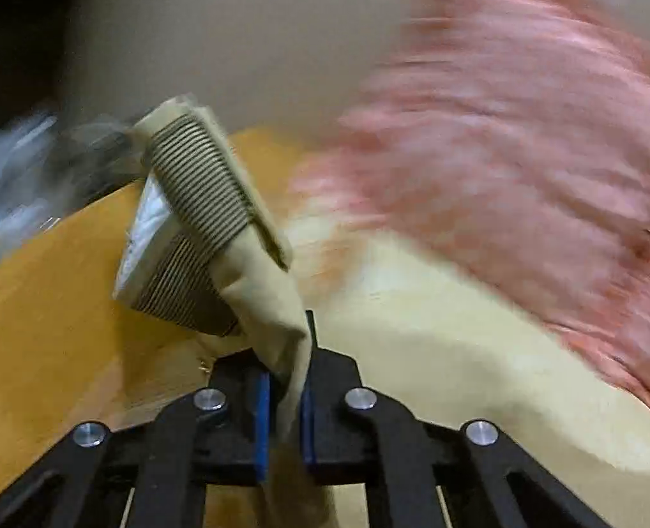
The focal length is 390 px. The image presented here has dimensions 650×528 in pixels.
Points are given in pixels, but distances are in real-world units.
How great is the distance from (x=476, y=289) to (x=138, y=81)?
657mm

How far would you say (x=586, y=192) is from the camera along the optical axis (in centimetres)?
42.2

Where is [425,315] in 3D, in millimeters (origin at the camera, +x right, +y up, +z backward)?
(97, -50, -366)

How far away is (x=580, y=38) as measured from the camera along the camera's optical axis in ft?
1.218

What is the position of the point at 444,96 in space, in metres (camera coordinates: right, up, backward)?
(0.151, 0.200, -0.432)

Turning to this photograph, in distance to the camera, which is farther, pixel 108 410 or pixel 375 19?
pixel 375 19

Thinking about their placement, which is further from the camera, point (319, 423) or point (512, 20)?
point (512, 20)

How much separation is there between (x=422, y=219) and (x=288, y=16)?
0.364 m

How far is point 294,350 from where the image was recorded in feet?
0.289

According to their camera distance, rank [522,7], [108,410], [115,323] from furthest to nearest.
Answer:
[522,7] > [115,323] > [108,410]

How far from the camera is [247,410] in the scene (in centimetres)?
7.9

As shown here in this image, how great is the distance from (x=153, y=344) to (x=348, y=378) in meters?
0.153

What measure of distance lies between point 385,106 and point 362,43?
0.113 meters

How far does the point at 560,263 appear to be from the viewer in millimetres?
449

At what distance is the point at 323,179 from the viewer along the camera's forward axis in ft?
1.593

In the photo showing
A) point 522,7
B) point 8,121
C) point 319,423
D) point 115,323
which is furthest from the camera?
point 8,121

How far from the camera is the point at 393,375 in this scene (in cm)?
28.2

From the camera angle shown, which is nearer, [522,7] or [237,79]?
[522,7]

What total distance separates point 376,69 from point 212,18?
0.924 ft

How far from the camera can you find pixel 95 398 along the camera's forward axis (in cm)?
16.6

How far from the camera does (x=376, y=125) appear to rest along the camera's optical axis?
485mm

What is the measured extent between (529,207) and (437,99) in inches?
6.89

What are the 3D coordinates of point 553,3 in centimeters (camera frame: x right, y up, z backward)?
(32.5, 33.8, -37.4)
